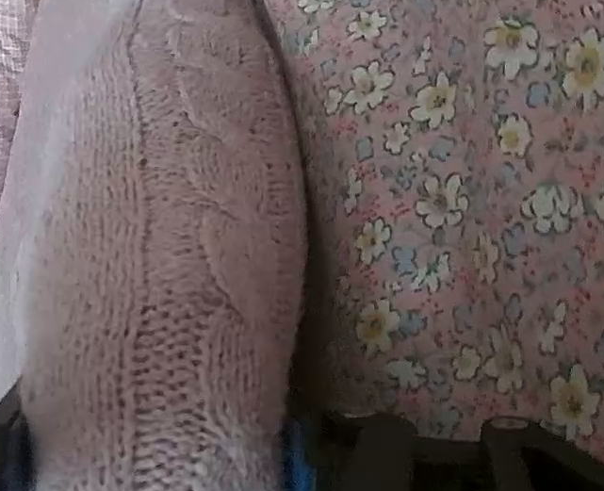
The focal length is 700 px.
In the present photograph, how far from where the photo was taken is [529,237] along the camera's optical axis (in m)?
0.12

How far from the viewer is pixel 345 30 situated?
6.90 inches

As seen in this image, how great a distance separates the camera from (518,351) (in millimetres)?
121

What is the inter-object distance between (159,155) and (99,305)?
1.40 inches

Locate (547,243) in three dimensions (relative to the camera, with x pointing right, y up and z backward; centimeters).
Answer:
(4.3, 0.0, -11.6)

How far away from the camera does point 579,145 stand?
4.34 inches

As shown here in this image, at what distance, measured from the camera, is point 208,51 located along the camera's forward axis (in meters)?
0.16

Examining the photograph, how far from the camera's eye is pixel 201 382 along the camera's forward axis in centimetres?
11.3

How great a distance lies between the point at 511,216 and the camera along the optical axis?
12.5cm

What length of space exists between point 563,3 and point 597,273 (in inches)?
1.82

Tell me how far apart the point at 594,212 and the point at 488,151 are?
0.095 feet

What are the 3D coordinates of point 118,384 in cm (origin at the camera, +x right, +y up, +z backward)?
(-3.0, -2.3, -11.1)

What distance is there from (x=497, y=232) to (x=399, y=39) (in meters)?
0.06

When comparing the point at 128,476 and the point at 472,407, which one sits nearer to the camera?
the point at 128,476

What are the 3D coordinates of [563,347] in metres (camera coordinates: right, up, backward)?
(0.045, -0.017, -0.112)

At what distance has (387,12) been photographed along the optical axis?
161 millimetres

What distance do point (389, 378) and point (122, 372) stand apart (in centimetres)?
6.6

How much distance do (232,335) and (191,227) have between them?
2.2 cm

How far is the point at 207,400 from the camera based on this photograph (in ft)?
0.37
